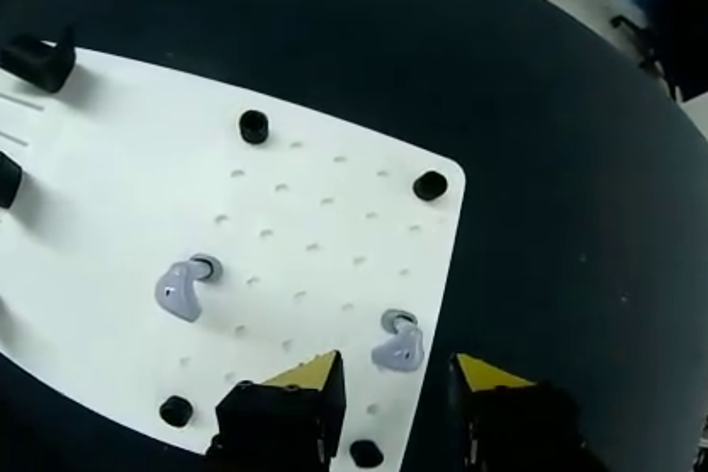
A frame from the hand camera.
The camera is 15.3 centimetres above the tabletop.
